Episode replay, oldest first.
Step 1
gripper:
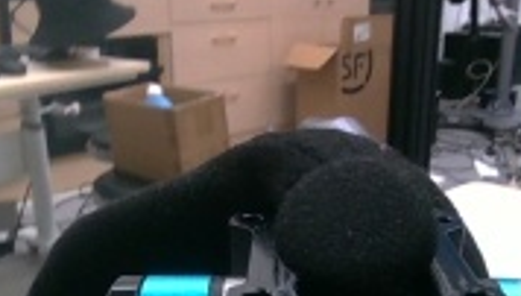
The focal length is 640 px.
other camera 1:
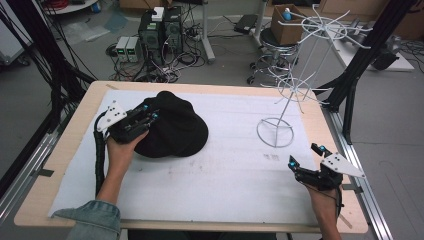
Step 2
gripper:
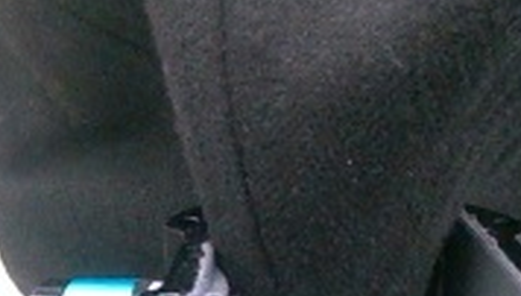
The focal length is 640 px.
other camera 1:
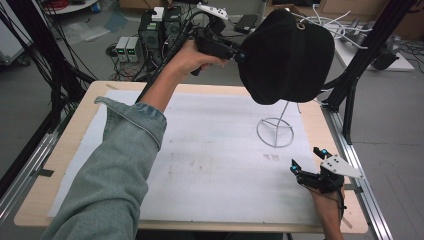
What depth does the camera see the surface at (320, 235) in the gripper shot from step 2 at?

approx. 0.09 metres

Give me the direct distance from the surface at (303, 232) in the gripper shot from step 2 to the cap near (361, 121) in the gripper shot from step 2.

approx. 0.02 metres

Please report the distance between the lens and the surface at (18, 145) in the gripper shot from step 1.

approx. 1.87 metres

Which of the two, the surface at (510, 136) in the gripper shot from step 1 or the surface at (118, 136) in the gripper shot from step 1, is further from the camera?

the surface at (510, 136) in the gripper shot from step 1

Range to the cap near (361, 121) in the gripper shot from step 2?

approx. 0.09 metres

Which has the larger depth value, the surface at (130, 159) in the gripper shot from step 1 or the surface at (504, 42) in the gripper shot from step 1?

the surface at (504, 42) in the gripper shot from step 1

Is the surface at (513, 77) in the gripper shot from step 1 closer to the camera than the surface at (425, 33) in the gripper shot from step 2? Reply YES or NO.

NO

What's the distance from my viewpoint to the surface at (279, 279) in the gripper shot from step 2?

approx. 0.09 metres

